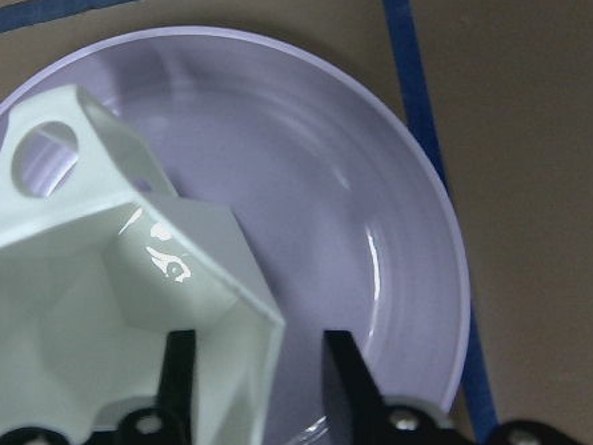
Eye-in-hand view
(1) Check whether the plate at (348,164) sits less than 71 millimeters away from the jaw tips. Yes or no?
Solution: no
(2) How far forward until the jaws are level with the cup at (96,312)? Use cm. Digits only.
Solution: 5.7
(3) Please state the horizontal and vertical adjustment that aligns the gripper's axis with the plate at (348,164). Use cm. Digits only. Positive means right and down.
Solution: [3.6, -4.1]
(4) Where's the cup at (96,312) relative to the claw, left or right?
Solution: left
